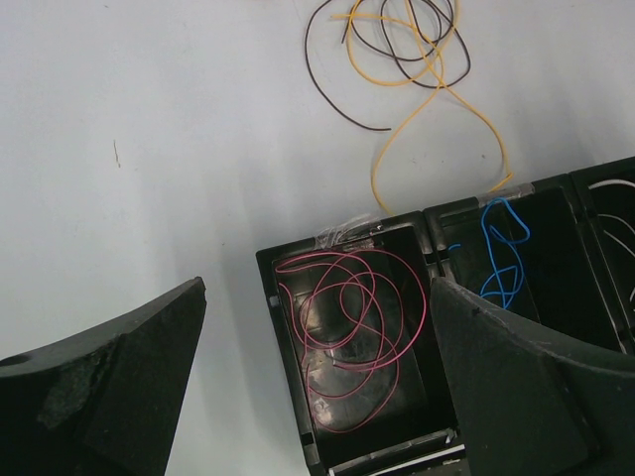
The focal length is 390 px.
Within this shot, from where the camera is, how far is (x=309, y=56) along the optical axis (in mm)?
369

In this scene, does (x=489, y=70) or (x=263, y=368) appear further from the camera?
(x=489, y=70)

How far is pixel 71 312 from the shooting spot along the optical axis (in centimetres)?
31.3

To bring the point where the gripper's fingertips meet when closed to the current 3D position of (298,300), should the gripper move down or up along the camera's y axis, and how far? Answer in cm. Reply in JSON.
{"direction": "down", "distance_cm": 3.2}

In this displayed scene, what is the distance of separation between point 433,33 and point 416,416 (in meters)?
0.362

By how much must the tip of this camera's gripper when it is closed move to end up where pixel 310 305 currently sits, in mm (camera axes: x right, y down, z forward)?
(-7, 37, 176)

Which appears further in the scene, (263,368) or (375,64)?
(375,64)

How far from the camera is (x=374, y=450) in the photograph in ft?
0.917

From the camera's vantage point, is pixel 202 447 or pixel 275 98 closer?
pixel 202 447

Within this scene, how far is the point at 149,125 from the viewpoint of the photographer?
34.3cm

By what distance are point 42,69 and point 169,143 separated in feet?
0.430

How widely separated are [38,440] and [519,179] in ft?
1.306

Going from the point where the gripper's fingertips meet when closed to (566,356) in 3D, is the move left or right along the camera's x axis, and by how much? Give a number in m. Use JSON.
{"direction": "right", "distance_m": 0.049}

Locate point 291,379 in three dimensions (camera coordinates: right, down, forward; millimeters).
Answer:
(-19, 88, 246)

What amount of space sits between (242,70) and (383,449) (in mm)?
341

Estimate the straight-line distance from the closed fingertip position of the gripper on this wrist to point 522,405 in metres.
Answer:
0.083

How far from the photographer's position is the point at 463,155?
0.368 metres

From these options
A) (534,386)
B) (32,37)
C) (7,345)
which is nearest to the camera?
(534,386)

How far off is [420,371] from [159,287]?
9.08 inches

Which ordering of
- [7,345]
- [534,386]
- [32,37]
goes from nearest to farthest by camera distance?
[534,386], [7,345], [32,37]

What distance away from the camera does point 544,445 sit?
0.246 ft

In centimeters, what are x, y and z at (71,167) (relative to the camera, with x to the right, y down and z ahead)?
(-21.4, -6.4, 33.0)

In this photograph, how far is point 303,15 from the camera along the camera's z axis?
37.5 cm

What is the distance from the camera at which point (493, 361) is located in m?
0.096

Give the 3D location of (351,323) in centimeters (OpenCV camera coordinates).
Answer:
(2.6, 7.0, 32.9)

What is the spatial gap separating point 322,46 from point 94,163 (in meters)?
0.235

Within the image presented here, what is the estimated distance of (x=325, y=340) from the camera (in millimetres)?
325
